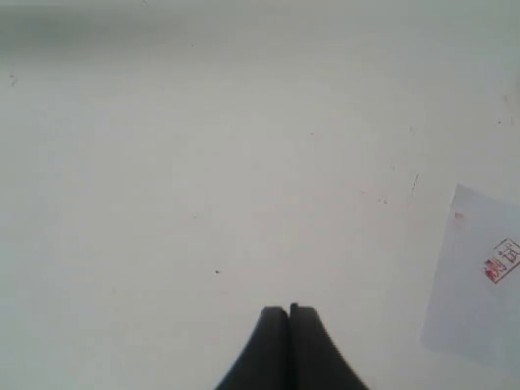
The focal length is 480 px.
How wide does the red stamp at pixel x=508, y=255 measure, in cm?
About 1.9 centimetres.

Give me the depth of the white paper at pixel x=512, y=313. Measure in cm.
Around 32.4 centimetres.

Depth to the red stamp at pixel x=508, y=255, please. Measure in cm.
The depth is 35.1 centimetres.

